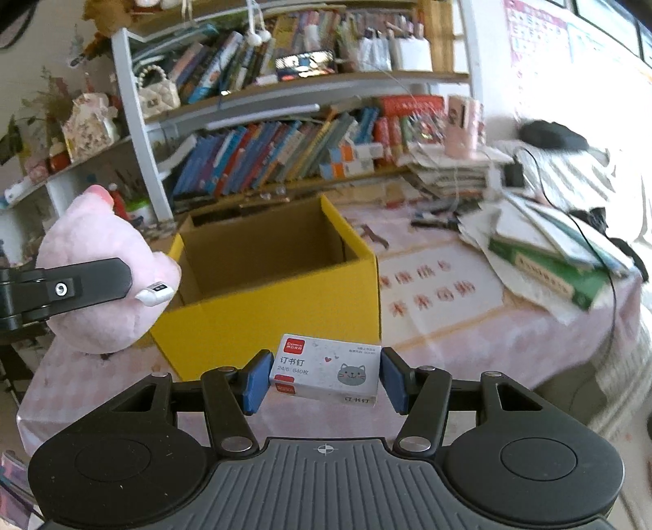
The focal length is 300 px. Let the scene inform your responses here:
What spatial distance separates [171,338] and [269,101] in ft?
2.516

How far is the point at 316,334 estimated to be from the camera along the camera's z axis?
1.024 ft

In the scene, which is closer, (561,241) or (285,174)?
(561,241)

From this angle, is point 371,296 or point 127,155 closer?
point 371,296

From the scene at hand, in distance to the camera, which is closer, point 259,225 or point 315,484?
point 315,484

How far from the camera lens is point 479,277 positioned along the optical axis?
1.373 ft

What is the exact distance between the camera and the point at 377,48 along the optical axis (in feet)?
1.948

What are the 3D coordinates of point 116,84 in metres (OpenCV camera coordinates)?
(-0.604, -0.564, 0.572)

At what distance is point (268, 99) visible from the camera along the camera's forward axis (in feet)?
2.501

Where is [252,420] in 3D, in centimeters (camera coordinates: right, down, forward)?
(-8.2, 15.1, 30.0)

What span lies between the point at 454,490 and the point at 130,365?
45.0 centimetres

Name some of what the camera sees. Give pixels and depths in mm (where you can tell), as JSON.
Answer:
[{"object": "plush toy", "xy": [102, 232], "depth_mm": 110}, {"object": "black cable", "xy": [612, 285]}, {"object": "bookshelf", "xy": [285, 135], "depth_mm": 762}, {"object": "small white staple box", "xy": [326, 369], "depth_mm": 126}, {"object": "pink checked cloth", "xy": [448, 302], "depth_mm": 387}]

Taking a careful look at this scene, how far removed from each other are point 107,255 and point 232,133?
74.9cm

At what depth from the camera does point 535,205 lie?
51.1 centimetres

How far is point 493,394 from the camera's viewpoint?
0.071 meters

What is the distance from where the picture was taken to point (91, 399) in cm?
30.7

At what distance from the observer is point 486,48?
84.1 centimetres

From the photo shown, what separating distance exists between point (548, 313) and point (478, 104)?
1.778 feet
